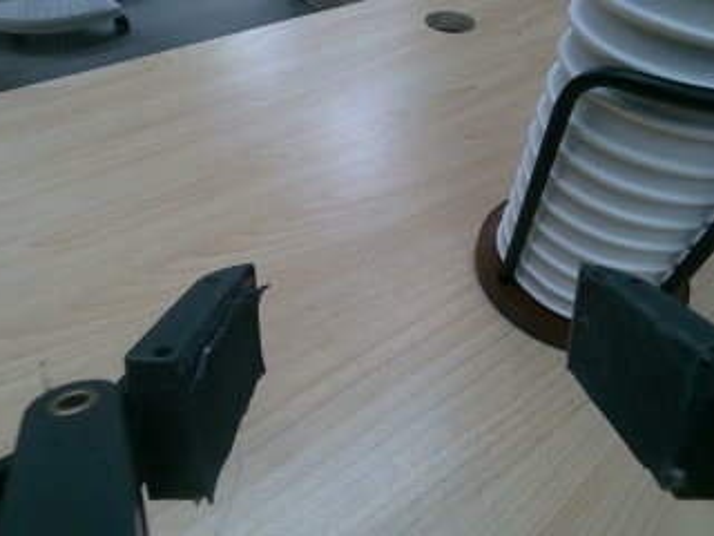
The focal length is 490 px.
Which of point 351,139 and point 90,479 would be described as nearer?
point 90,479

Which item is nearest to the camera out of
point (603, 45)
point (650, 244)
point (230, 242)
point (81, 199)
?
point (603, 45)

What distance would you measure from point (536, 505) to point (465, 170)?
7.96 inches

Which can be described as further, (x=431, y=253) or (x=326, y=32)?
(x=326, y=32)

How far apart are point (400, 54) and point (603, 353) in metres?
0.38

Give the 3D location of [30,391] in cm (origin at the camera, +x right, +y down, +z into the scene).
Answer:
(-14.2, 5.4, 21.2)

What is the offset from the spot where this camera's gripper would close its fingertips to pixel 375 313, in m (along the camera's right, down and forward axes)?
(-0.002, 0.015, 0.127)

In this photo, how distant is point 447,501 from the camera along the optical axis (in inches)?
7.23

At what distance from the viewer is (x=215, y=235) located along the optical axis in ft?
0.90

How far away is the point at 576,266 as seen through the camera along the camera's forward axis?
204 mm

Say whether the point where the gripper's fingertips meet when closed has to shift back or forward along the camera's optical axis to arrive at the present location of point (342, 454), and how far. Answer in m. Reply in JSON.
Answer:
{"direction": "forward", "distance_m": 0.082}

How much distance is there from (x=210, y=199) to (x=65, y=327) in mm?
105

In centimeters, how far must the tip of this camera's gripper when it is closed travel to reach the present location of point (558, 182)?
10.8

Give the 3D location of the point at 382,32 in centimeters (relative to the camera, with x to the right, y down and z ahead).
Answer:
(2.4, -21.7, 44.4)

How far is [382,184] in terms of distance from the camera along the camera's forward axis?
0.30 metres

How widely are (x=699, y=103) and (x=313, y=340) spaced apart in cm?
17.2

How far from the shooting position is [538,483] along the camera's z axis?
0.19 meters

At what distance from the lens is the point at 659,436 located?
0.244 feet

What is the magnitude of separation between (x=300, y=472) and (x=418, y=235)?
14.2 centimetres

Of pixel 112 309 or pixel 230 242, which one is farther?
pixel 230 242

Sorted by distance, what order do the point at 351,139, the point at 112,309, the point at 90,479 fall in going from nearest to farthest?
the point at 90,479 → the point at 112,309 → the point at 351,139

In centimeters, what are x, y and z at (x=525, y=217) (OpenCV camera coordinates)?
(7.2, -2.1, 20.5)

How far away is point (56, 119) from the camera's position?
0.35 meters

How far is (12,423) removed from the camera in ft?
0.67

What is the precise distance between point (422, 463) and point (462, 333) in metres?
0.07

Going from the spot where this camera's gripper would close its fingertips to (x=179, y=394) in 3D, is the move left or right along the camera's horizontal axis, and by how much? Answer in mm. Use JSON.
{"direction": "left", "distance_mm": 36}

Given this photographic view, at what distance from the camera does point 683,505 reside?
0.596ft
